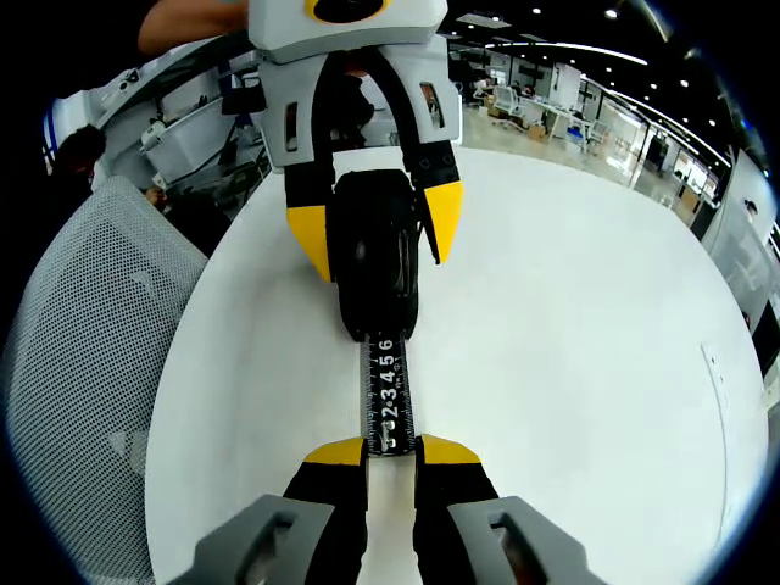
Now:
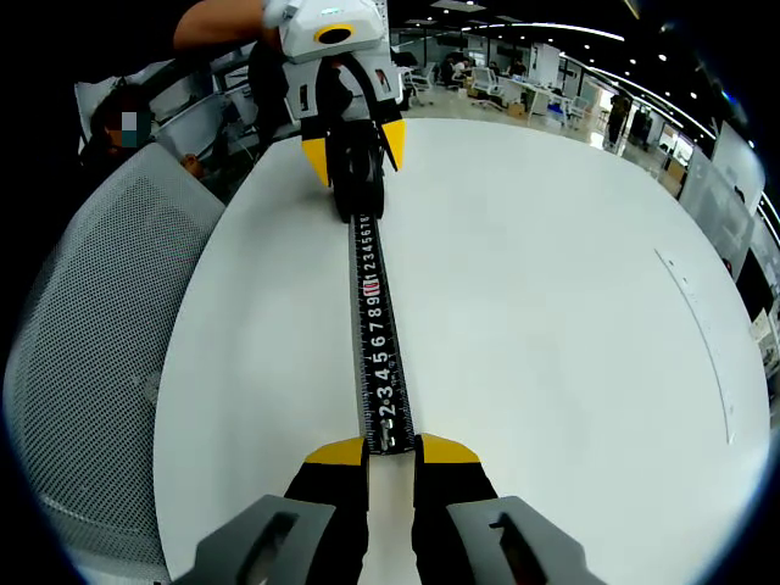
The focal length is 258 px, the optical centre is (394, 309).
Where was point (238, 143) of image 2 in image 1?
[246, 152]
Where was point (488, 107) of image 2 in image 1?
[508, 128]
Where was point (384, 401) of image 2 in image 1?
moved
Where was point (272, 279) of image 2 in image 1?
[252, 420]
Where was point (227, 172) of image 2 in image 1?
[237, 180]
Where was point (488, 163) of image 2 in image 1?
[543, 233]
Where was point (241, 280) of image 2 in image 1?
[215, 405]
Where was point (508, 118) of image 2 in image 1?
[529, 141]
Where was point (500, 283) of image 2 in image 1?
[552, 457]
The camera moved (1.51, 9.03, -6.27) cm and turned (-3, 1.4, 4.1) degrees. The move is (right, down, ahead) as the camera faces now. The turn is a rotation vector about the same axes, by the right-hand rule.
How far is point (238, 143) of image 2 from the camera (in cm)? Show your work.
In image 1: (246, 152)
Lens distortion: too large to triangulate
Depth by eye ~ 79.7 cm
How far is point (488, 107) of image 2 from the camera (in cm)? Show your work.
In image 1: (508, 128)
Lens distortion: too large to triangulate
Depth by eye ~ 287.1 cm
